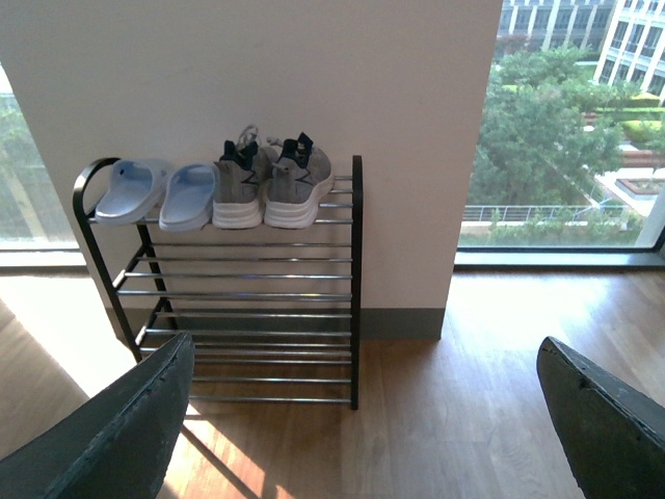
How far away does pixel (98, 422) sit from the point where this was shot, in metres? 0.069 m
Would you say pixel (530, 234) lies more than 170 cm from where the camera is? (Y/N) N
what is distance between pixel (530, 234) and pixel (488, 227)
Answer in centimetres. 14.3 cm
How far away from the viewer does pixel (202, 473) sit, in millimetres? 844 mm
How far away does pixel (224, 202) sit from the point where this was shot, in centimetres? 65.7 cm
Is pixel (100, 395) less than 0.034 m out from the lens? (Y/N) N
